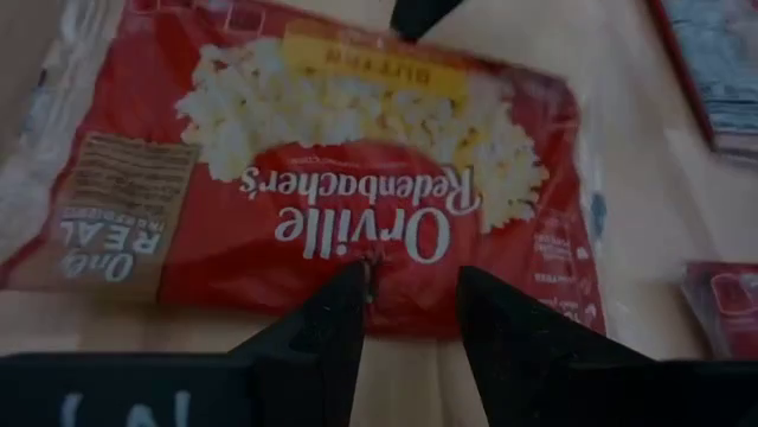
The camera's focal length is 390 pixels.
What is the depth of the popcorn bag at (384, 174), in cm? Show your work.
Physical size: about 16.8 cm
Opposite edges: (25, 131), (580, 198)
Apparent size = sqrt((580 - 25)^2 + (198 - 131)^2) = 559 px
Depth = focal length * physical size / apparent size = 390 * 16.8 / 559 = 11.7 cm
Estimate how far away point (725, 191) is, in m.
0.18
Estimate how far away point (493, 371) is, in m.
0.08
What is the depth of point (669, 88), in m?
0.20
